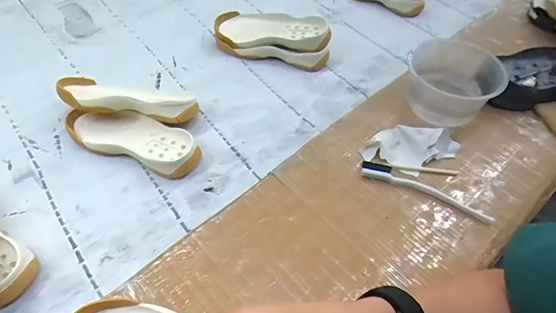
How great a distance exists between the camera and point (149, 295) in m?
0.413

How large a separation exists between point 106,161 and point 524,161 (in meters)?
0.600

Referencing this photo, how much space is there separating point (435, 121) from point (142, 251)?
44.5 centimetres

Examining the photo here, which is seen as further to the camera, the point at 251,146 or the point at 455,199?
the point at 251,146

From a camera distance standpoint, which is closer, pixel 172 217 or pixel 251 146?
pixel 172 217

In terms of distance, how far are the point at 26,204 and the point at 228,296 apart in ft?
1.032

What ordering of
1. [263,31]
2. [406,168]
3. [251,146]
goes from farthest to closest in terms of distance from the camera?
[263,31]
[251,146]
[406,168]

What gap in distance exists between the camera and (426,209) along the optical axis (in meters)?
0.493

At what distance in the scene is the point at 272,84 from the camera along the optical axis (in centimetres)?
68.3

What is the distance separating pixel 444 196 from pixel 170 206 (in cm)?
35.9

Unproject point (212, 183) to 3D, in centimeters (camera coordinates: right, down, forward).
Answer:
(-9.2, 3.9, 54.7)

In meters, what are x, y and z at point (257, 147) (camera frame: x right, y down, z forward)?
(-0.031, -0.013, 0.588)

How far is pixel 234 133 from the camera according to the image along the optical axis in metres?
0.606

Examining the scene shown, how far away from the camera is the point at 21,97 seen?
0.646 m

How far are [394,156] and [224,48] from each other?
0.383 metres

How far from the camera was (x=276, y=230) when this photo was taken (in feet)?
1.540

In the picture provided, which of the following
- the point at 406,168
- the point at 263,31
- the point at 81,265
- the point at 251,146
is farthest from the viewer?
the point at 263,31

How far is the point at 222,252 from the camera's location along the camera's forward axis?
1.467 feet

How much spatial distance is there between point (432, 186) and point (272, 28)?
1.356 feet

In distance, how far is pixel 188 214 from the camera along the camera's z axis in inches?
20.29

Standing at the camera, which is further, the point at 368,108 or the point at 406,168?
the point at 368,108

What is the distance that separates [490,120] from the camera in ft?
1.985

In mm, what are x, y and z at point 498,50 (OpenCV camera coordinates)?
(434, -207, 764)
